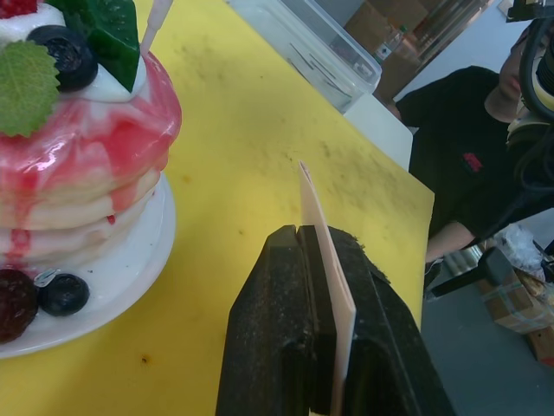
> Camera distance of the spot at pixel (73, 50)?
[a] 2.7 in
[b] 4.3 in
[a]
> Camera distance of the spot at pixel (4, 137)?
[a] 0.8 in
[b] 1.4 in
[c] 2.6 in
[c]
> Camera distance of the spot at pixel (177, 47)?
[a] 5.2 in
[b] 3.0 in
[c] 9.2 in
[c]
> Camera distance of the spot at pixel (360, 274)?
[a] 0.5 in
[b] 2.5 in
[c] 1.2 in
[b]
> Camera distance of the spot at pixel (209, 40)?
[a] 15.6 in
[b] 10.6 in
[b]
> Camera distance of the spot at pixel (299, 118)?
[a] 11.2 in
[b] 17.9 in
[a]
